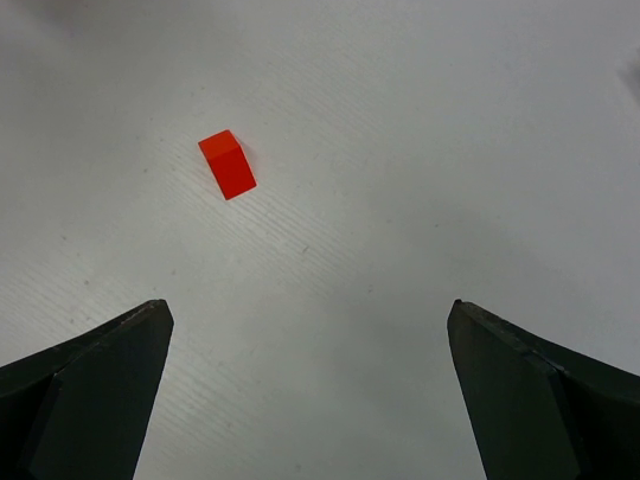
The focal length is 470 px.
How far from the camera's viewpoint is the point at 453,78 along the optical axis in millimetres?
363

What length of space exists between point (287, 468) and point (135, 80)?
296 mm

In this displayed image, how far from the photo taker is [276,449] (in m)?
0.312

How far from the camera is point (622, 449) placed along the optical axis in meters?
0.066

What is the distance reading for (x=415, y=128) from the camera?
1.161 ft

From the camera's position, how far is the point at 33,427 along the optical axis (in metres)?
0.075

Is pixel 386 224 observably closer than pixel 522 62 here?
Yes

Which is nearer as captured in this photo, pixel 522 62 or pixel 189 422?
pixel 189 422

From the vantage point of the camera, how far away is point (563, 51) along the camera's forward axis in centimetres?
37.4

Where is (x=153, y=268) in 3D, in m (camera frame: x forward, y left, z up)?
(0.322, 0.116, -0.020)

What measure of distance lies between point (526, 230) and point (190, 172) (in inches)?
9.88

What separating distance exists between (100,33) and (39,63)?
49mm

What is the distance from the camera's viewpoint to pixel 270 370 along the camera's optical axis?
1.047 feet

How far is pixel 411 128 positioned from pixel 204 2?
0.185 m

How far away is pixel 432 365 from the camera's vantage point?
329 mm

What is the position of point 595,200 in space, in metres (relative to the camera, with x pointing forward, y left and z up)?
(0.358, -0.209, 0.030)

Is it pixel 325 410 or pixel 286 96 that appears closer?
pixel 325 410

